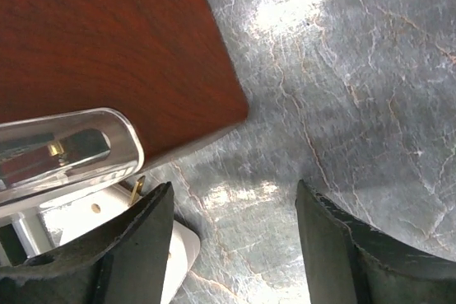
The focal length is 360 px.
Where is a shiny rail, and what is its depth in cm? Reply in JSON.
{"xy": [9, 156], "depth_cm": 6.3}
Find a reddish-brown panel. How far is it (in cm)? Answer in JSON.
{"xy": [34, 32], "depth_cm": 7.1}
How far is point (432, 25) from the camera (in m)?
0.119
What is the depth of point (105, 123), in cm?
8.0
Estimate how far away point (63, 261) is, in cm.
7.3
